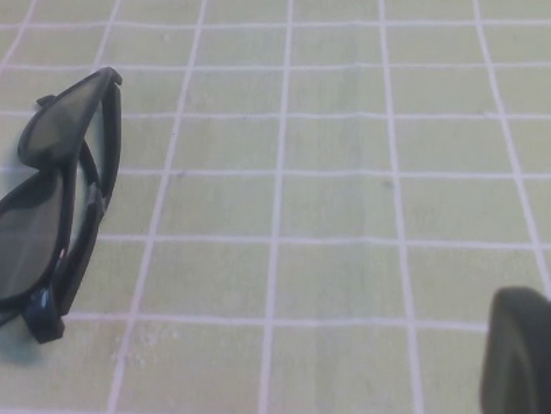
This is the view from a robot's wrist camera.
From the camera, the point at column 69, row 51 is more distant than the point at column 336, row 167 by 70mm.
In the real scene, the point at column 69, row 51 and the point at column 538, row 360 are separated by 356mm, point to point.
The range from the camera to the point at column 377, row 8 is 427mm.
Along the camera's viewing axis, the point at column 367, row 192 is 329mm out.
